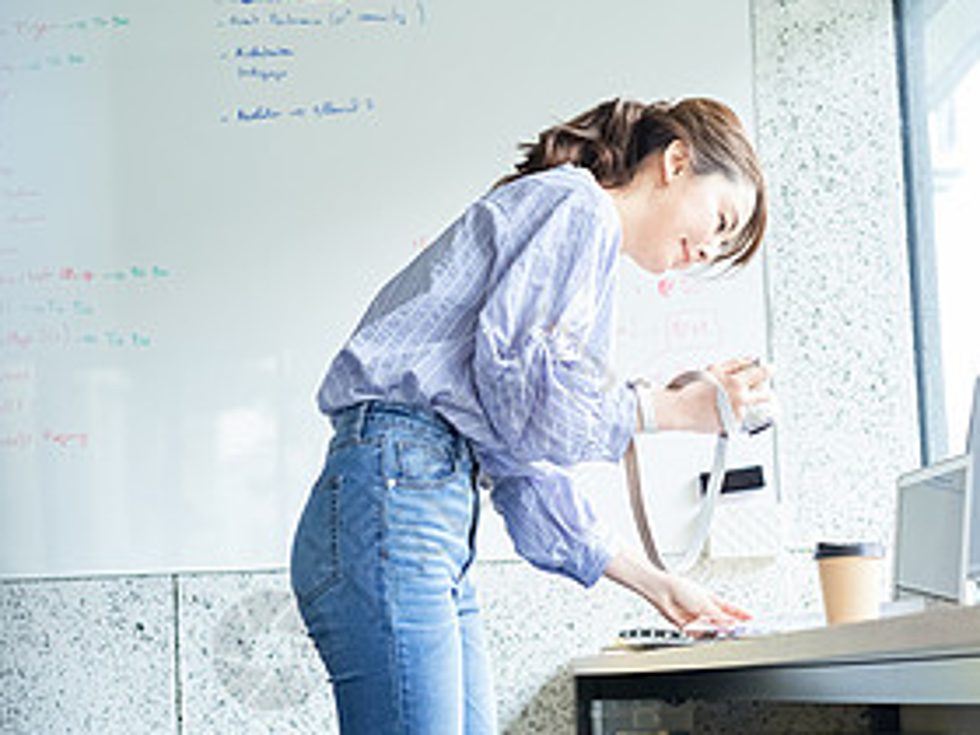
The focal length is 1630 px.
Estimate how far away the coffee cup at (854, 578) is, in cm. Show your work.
Edges: (849, 541), (849, 622)
Physical span: about 10.3 cm
Apparent span = 622 - 541 = 81 px
Distance = focal length * physical span / apparent span = 1630 * 10.3 / 81 = 207.3 cm
